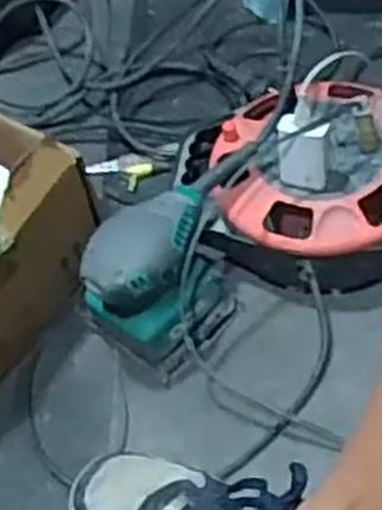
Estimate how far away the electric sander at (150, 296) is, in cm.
77.0
